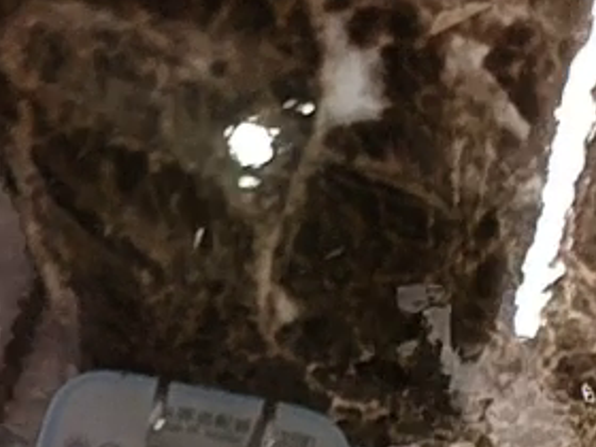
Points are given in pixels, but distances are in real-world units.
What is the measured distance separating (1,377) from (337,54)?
7.2 cm

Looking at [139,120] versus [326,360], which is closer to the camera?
[139,120]

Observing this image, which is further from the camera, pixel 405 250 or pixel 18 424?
pixel 18 424

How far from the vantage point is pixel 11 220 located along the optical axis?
80mm

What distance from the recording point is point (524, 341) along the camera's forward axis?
0.298 ft

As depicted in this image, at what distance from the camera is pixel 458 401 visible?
0.100m

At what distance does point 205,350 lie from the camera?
9.4 centimetres

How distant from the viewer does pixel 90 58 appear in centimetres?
6.6

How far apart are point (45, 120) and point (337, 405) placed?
5.7cm

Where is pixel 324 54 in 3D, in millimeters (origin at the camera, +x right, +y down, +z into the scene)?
(3, -15, 65)

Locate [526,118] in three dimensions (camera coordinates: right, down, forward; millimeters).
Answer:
(22, -10, 69)

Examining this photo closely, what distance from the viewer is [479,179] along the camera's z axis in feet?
0.243

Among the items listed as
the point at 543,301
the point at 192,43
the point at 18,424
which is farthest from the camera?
the point at 18,424

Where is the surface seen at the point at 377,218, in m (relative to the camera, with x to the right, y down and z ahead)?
(0.009, -0.001, 0.078)

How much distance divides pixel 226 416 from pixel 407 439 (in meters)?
0.029

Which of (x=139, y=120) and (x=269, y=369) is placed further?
(x=269, y=369)

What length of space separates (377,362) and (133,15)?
2.16 inches

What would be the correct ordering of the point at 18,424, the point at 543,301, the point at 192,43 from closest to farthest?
the point at 192,43 < the point at 543,301 < the point at 18,424

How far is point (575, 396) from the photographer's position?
0.323 feet

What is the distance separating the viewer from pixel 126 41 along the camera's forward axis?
6.5 centimetres

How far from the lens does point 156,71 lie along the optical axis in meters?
0.067
